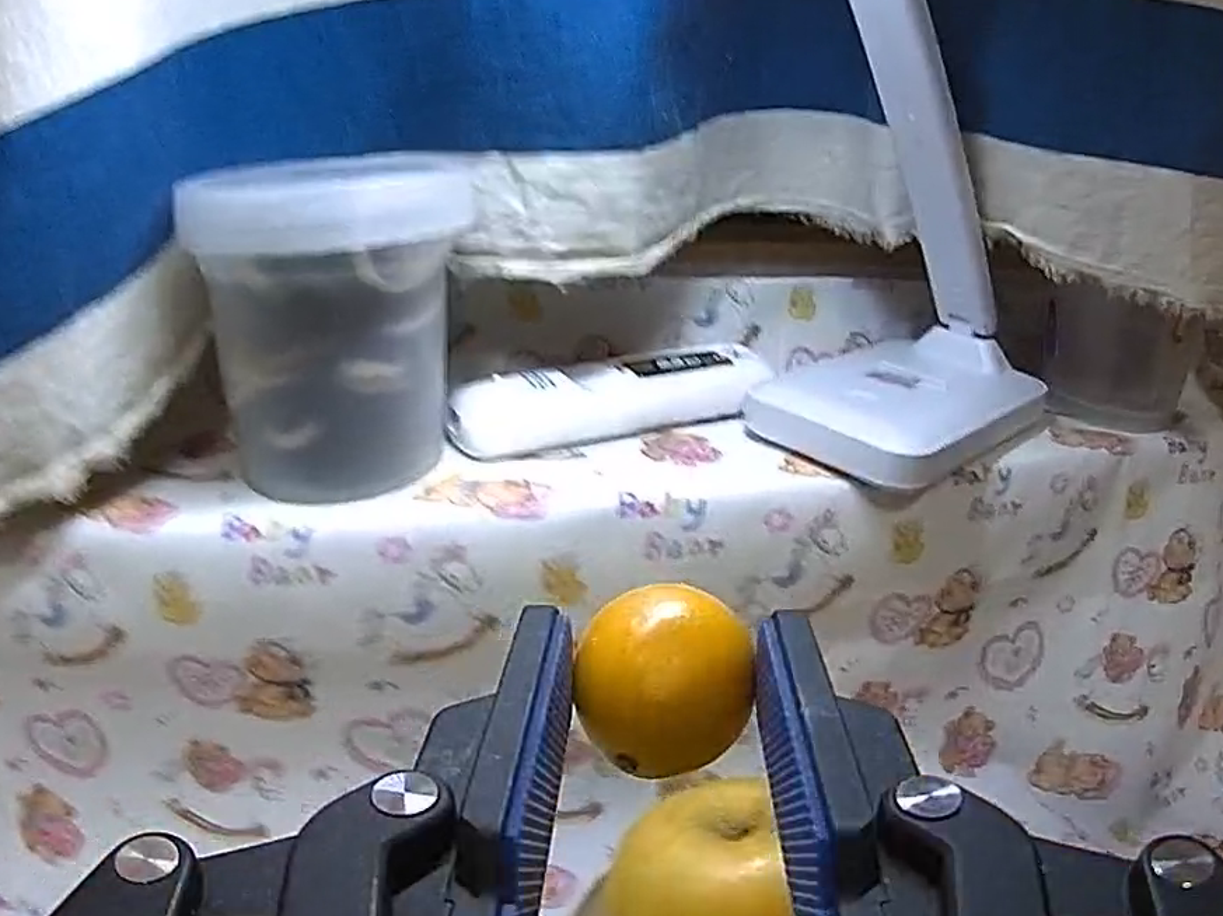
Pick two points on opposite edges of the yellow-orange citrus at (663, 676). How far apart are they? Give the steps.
Actual span ~ 2.9 cm
Edge pixels: (663, 583), (663, 778)
Apparent span = 778 - 583 = 195 px
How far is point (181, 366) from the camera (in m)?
0.27
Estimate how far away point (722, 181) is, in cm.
37.1
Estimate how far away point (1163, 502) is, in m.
0.36
